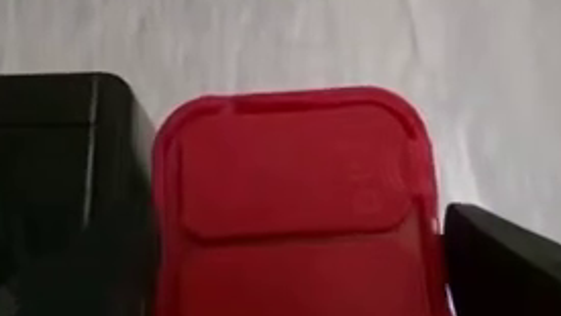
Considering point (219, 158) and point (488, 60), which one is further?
point (488, 60)

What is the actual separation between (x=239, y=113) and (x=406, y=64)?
10.1cm

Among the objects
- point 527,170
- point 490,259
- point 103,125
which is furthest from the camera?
point 527,170

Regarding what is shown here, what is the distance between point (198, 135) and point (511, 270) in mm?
56

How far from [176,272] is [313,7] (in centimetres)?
12.6

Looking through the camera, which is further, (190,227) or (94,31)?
(94,31)

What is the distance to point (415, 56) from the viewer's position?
0.206 m

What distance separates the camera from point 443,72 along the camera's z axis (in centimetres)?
20.5

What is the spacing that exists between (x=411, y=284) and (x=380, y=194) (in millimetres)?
15

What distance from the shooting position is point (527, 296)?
0.272 feet

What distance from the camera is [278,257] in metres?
0.109

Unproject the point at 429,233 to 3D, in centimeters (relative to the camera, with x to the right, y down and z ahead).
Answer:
(2.4, 1.2, 11.1)

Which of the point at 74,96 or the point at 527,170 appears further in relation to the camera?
the point at 527,170

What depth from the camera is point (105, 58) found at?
0.677 ft

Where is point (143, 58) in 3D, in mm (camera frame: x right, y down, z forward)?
(-44, -32, 206)

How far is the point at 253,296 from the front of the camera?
107 millimetres

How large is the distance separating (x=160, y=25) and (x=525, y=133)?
0.384 feet

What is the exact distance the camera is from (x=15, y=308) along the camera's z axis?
0.067 meters

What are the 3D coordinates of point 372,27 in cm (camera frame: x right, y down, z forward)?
(2.9, -4.1, 20.9)

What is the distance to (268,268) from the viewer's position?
0.108 m

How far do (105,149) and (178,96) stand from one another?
0.307 ft

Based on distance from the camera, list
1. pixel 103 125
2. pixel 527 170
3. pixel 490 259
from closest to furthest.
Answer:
pixel 490 259 → pixel 103 125 → pixel 527 170

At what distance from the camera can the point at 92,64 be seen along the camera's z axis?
0.206 meters
